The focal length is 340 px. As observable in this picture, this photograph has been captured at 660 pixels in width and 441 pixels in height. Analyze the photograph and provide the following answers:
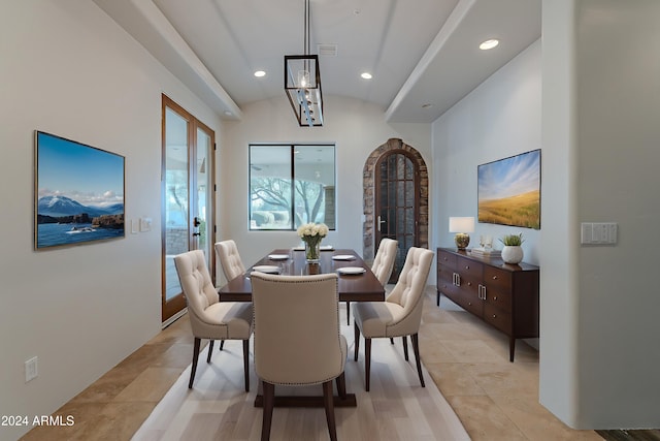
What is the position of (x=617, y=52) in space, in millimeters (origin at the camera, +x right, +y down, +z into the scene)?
(1614, -945, 1902)

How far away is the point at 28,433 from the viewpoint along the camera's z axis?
1.91 meters

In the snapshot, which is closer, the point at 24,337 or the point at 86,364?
the point at 24,337

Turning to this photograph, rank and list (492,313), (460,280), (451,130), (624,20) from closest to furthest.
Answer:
(624,20)
(492,313)
(460,280)
(451,130)

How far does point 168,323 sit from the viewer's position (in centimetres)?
378

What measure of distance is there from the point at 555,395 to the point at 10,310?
10.4 ft

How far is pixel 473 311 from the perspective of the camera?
3.49 m

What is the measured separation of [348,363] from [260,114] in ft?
14.6

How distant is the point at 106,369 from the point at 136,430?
3.09 ft

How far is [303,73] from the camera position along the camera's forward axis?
282 cm

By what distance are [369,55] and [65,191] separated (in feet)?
11.4

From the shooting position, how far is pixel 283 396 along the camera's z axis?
2.27 m

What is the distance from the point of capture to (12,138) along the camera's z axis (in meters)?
1.84

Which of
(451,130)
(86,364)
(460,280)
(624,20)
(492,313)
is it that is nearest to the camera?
(624,20)

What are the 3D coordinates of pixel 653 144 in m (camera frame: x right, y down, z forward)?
(1.85, -0.44, 1.93)

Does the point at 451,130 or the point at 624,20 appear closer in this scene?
the point at 624,20

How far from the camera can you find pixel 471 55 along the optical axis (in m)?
3.33

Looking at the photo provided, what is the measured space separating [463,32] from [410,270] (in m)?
2.08

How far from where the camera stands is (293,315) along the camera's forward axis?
1.69m

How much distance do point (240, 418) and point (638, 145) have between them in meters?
2.84

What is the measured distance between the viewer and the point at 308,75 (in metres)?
2.84

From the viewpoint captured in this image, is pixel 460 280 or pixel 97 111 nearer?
pixel 97 111

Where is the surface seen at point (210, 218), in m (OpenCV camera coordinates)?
(-1.85, -0.03, 5.27)
